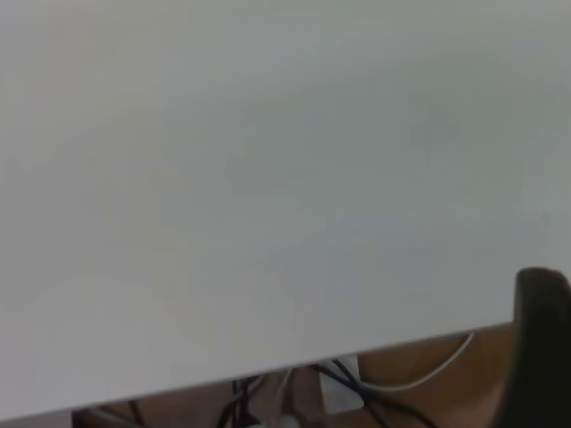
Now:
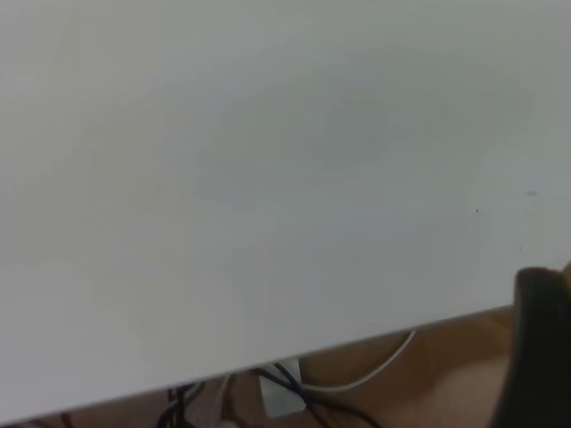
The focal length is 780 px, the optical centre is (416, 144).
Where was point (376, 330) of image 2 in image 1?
[443, 330]
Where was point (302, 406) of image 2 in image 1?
[360, 404]
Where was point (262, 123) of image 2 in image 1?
[337, 128]
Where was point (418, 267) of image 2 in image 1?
[485, 271]
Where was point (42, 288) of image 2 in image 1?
[132, 279]
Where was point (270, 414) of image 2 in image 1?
[328, 411]
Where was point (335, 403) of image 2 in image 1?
[392, 402]
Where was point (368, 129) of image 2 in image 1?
[438, 136]
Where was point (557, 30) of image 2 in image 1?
out of view
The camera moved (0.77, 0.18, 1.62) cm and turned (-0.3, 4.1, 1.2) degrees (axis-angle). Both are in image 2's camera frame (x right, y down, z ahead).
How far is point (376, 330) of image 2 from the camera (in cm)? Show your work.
Match in image 1: (443, 330)
Lens distortion: small
Without the rotation = (443, 330) rotated by (0.3, -4.1, -1.2) degrees = (391, 326)
Disparity in x = 391 - 376 = 15 px
Pixels from centre = 391 - 416 = -25 px
Depth = (focal length · move right - pixels from centre · move ahead) / disparity = (780 · 0.77 - (-25) · 1.62) / 15 = (600.6 - (-40.5)) / 15 = 641.1 / 15 = 42.7 cm
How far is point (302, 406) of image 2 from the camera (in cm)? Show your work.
Match in image 1: (360, 404)
Lens distortion: small
Without the rotation = (360, 404) rotated by (0.3, -4.1, -1.2) degrees = (309, 403)
Disparity in x = 309 - 302 = 7 px, too small to triangulate
Depth ≈ 110.0 cm
